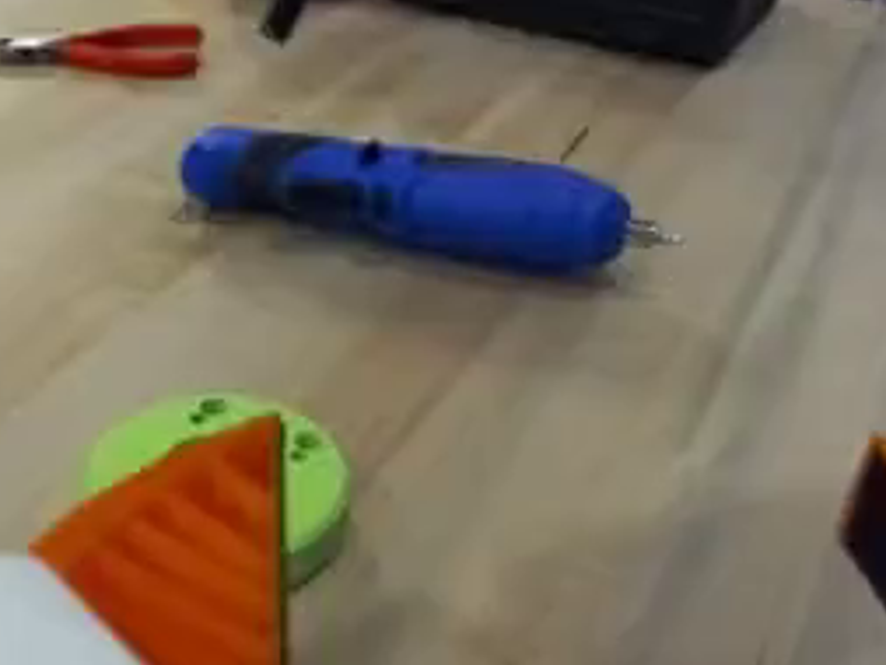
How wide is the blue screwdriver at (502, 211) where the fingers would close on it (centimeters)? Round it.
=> Looks like 4 cm.
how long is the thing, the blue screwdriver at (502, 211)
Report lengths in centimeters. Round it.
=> Approximately 24 cm.
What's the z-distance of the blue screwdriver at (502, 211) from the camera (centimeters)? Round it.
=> Looks like 55 cm.
